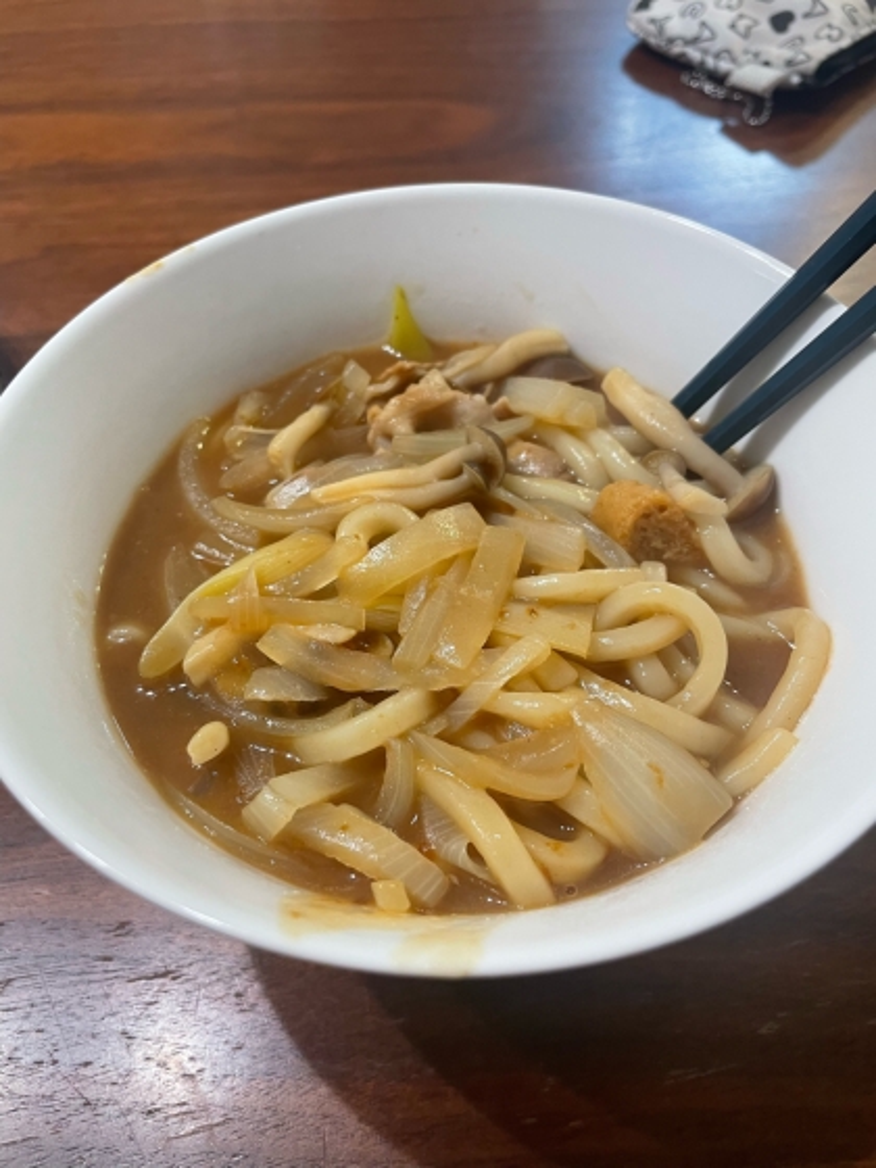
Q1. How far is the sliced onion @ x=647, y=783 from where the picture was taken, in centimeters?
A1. About 23.9 centimeters

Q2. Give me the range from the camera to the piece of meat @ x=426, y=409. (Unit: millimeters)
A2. About 306 millimeters

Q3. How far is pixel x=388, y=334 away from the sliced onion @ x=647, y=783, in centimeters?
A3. About 14.5 centimeters

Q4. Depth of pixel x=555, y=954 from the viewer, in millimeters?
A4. About 204 millimeters

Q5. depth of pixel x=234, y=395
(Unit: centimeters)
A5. About 32.1 centimeters

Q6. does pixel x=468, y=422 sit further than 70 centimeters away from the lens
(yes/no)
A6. No

